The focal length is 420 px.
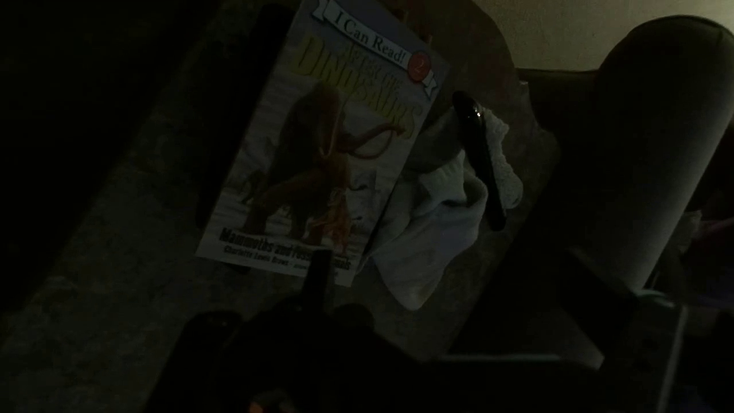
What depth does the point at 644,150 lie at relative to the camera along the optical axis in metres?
0.65

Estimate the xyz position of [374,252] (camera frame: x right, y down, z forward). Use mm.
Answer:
(4, 43, 422)

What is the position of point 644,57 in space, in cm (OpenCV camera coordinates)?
(44.7, -24.8, 68.5)

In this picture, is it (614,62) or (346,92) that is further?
(614,62)

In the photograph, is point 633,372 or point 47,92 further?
point 47,92

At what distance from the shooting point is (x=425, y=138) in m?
0.46

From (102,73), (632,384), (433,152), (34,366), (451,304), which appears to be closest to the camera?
(632,384)

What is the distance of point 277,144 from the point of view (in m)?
0.31

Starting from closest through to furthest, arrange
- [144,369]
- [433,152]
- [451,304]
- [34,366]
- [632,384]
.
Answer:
[632,384]
[34,366]
[144,369]
[433,152]
[451,304]

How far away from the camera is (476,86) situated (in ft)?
1.61

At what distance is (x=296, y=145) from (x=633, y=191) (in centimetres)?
56.8

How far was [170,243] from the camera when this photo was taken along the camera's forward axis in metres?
0.34

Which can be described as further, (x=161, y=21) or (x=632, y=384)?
(x=161, y=21)

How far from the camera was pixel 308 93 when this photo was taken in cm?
30.9

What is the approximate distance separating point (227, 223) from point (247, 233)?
1.8cm

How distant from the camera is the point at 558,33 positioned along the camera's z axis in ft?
4.74

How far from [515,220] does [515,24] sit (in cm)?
92.2

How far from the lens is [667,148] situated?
64.6cm

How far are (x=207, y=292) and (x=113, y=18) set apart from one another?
1.909 feet

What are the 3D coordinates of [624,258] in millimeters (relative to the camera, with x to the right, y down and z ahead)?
(390, 77, 648)

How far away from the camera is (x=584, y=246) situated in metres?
0.65

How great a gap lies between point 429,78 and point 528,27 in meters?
1.18

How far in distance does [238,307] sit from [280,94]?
0.691 feet
